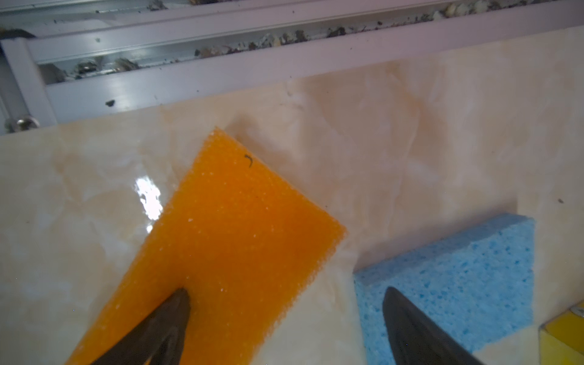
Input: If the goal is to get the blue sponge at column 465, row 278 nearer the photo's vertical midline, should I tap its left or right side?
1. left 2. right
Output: 2
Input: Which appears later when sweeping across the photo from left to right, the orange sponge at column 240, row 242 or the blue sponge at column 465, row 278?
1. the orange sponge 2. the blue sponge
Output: 2
